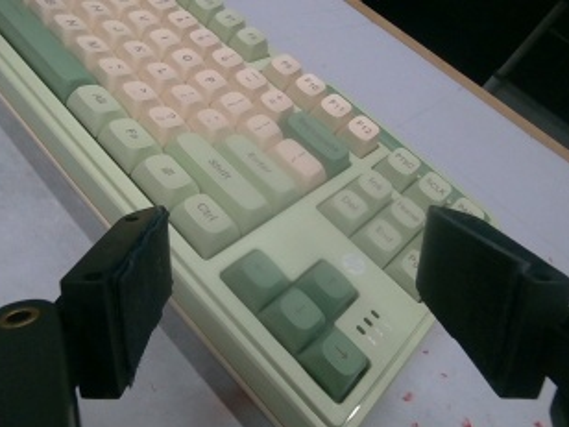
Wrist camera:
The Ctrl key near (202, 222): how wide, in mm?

22 millimetres.

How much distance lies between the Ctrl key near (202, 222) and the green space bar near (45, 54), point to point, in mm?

108 millimetres.

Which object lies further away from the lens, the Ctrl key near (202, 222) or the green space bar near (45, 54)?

The green space bar.

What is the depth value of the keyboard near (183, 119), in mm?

180 millimetres.

